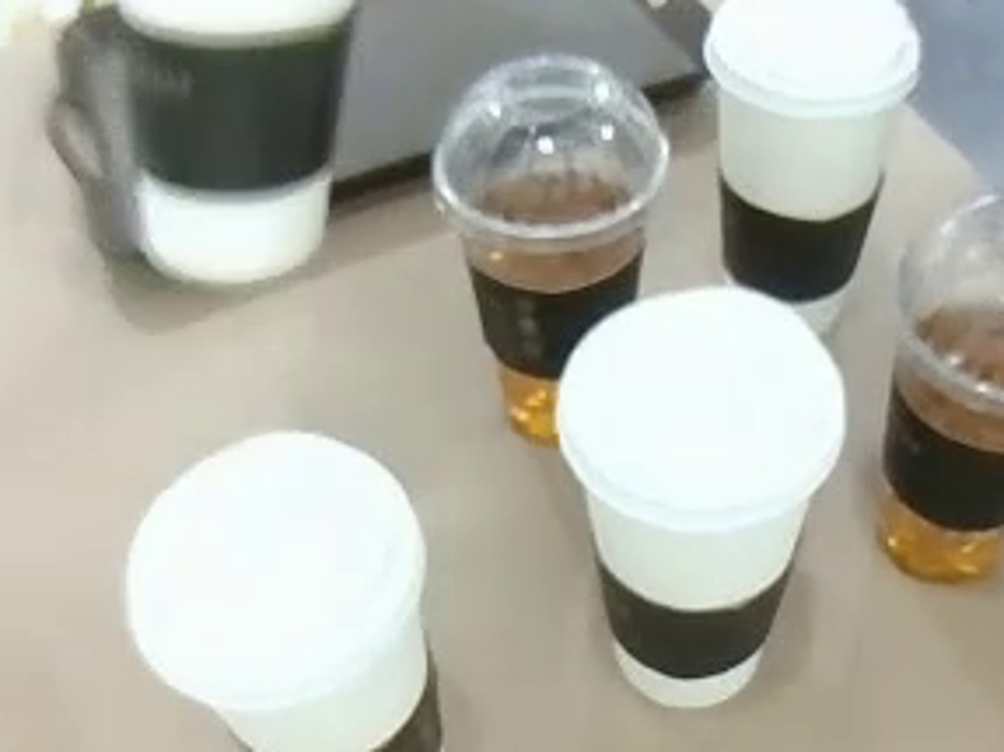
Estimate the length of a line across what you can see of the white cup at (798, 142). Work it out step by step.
Physical size ≈ 7.5 cm
Edge pixels: (719, 117), (883, 169)
Size in pixels = sqrt((883 - 719)^2 + (169 - 117)^2) = 172 px
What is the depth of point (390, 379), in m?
0.604
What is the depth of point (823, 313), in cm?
61.8
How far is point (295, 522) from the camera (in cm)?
35.6
